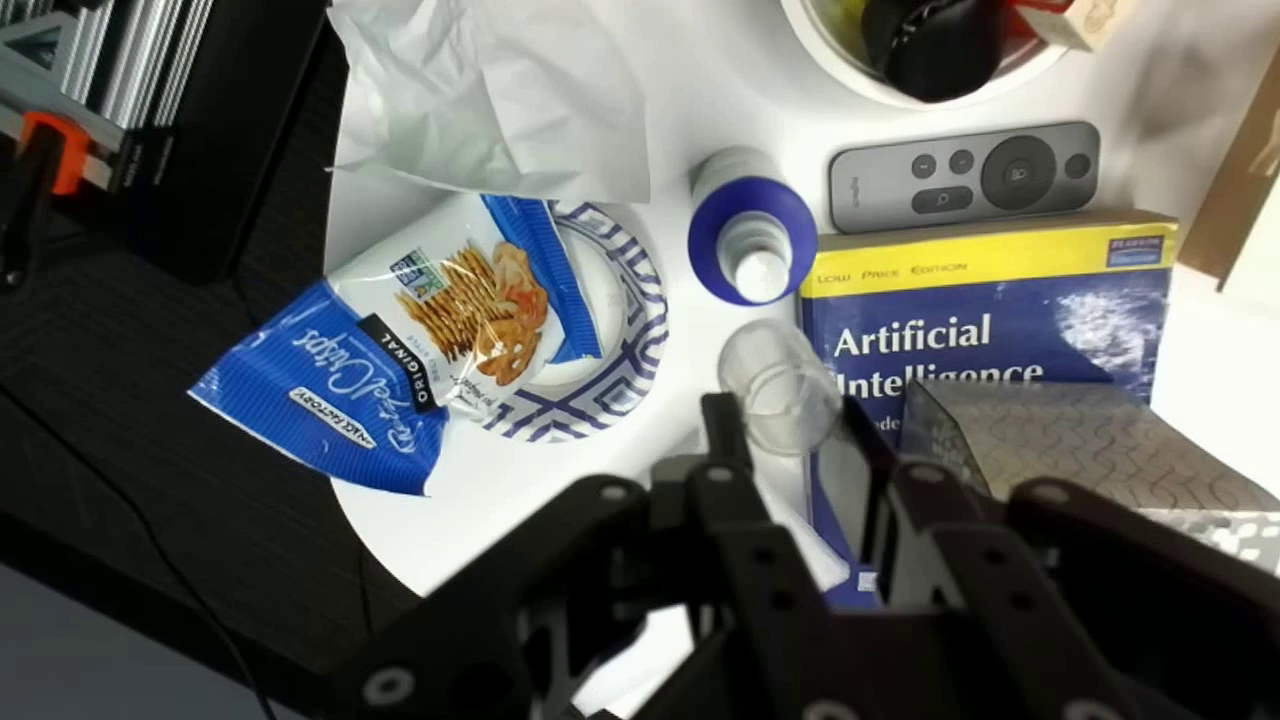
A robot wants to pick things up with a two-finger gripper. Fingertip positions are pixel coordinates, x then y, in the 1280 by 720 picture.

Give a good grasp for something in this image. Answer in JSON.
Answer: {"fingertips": [[694, 284], [821, 213]]}

